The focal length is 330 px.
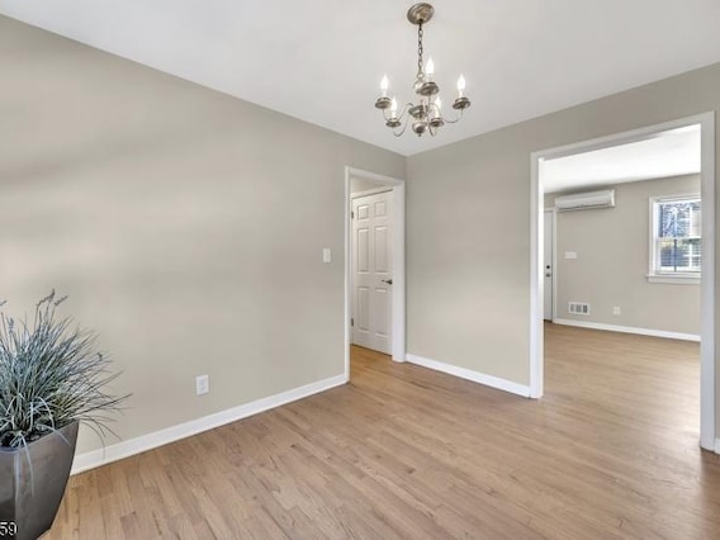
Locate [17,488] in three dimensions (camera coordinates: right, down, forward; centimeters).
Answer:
(-124, 79, 116)

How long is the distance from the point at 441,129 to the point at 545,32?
1.33 metres

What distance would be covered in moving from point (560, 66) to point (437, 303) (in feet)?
7.23

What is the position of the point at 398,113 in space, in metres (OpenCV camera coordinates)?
(0.31, -1.27, 2.67)

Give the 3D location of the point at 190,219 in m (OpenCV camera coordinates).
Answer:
(-1.14, -0.34, 2.19)

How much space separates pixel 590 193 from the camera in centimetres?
552

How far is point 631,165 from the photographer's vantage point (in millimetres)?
4288

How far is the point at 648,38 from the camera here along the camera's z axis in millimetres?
1817

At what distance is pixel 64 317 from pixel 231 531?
1.41 m

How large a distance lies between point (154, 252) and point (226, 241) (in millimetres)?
463

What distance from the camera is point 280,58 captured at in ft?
6.49

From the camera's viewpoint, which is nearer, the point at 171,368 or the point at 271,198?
the point at 171,368

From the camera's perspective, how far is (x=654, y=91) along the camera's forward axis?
224cm

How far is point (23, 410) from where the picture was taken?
1209mm

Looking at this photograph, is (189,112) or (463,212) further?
(463,212)

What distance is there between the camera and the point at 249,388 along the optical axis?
248 cm

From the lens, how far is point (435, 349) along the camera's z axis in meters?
3.52

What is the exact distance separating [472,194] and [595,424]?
2.10 metres

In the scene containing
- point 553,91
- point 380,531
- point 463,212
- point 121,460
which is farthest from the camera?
point 463,212

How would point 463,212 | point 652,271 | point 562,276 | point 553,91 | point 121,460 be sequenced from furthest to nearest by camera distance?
1. point 562,276
2. point 652,271
3. point 463,212
4. point 553,91
5. point 121,460

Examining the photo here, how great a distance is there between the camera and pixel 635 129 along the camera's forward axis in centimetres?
231

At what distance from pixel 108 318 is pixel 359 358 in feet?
8.57

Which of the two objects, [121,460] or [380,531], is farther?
[121,460]
